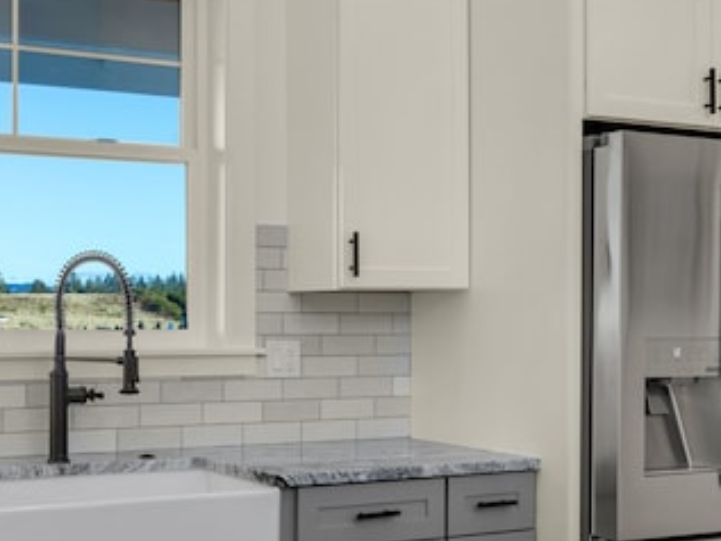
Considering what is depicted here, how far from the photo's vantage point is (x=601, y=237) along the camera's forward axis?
10.7 ft

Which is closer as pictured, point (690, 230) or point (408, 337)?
point (690, 230)

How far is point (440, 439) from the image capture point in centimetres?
380

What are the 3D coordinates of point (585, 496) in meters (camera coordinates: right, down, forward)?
(0.61, 0.62, 3.28)

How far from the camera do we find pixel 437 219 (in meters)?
3.65

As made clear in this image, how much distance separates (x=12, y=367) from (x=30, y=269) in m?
0.33

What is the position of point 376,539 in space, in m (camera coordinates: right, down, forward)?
(0.04, 0.71, 3.11)

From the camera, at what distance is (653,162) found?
3290mm

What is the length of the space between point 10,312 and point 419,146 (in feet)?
4.32

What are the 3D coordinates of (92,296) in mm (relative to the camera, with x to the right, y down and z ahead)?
(-816, 79, 3548)

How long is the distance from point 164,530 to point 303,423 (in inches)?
41.5

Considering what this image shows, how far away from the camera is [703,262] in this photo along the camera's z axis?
3.36 meters

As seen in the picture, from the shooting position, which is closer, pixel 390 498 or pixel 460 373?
pixel 390 498

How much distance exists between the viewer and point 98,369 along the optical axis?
343 cm

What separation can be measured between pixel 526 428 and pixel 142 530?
48.3 inches

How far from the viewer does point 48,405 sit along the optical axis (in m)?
3.30

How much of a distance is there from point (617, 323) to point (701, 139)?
0.57 m

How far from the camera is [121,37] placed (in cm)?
364

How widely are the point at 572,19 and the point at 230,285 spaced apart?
1.26 meters

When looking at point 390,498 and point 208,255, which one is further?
point 208,255

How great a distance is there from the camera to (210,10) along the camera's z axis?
12.3 feet
